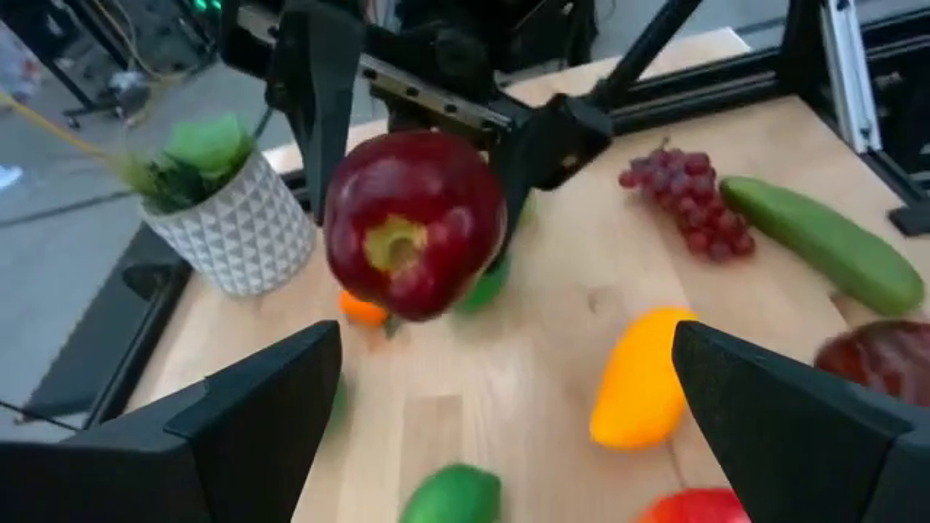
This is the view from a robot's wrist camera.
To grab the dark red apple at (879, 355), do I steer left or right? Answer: right
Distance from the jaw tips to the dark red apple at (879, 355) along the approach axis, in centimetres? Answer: about 11.6 cm
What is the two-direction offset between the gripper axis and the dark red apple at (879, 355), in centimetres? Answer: right by 20.3 cm and down by 7.1 cm
